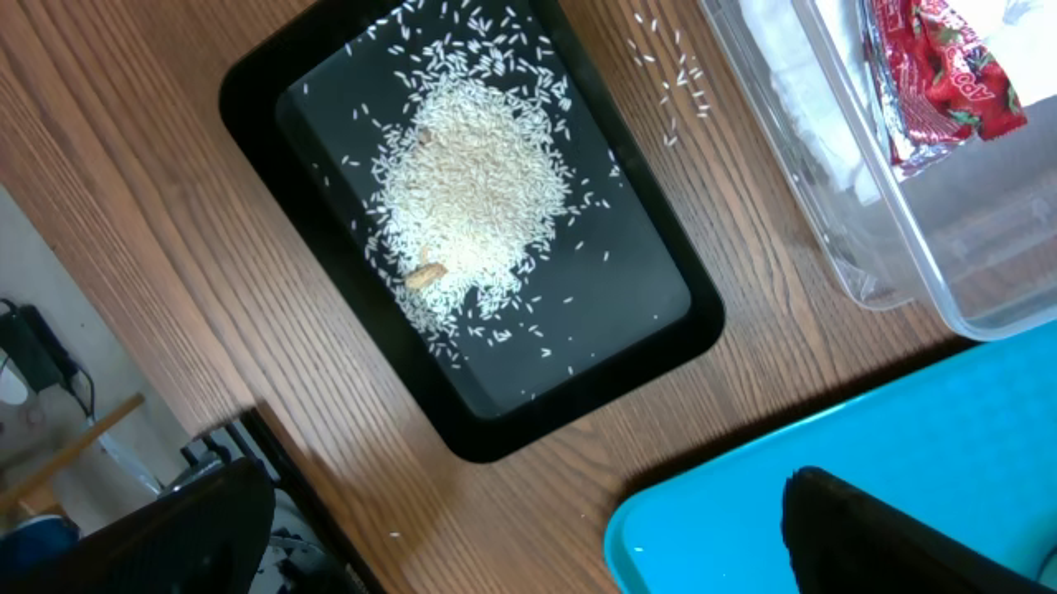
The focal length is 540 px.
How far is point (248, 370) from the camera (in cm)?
37.2
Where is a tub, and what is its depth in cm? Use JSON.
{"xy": [925, 248], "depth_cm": 23.1}
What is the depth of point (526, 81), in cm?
31.4
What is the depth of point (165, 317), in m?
0.367
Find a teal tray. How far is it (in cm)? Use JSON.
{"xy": [725, 512], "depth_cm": 37.5}
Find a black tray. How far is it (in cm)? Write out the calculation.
Position in the image: (663, 330)
Opposite edges: (330, 277), (620, 116)
Size in pixels = √((620 - 330)² + (277 - 116)²) = 332 px
True size ≈ 20.9 cm
Distance from the camera = focal length × true size / size in pixels = 540 × 20.9 / 332 = 34.0 cm
